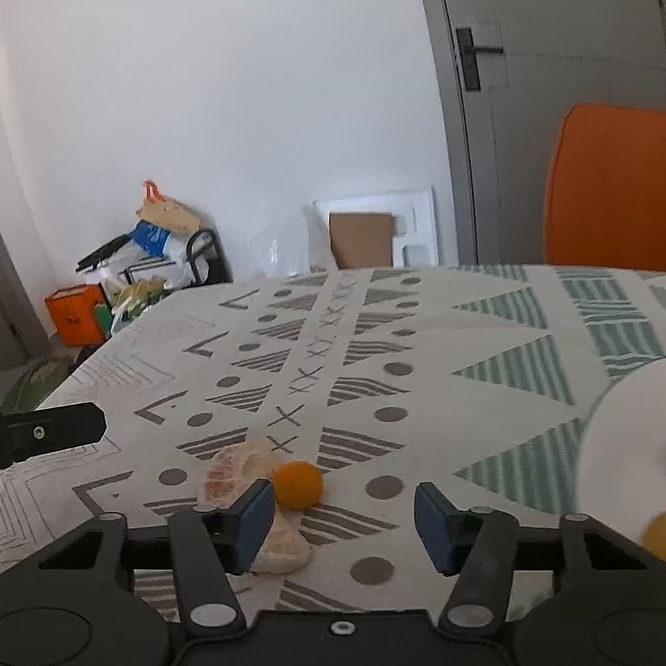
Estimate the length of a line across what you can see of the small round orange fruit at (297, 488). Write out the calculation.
Physical size ≈ 2.4 cm
Edges: (297, 461), (297, 509)
Apparent size = 509 − 461 = 48 px
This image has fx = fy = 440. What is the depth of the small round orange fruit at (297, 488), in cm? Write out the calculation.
Depth = focal length × physical size ÷ apparent size = 440 × 2.4 ÷ 48 = 22.0 cm
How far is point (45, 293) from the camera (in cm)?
215.9
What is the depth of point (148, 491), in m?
0.236
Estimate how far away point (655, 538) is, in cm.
13.3
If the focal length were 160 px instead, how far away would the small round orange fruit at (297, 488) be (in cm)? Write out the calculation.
Depth = focal length × physical size ÷ apparent size = 160 × 2.4 ÷ 48 = 8.0 cm
